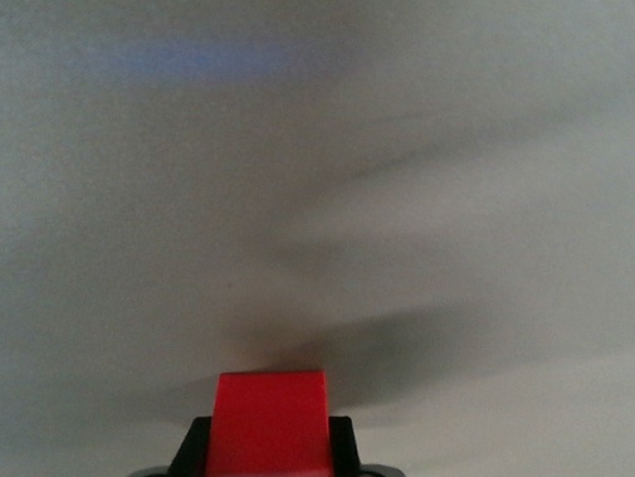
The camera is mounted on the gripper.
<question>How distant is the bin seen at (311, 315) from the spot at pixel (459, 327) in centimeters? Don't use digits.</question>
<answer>No bin visible.</answer>
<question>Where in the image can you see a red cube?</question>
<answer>(270, 451)</answer>
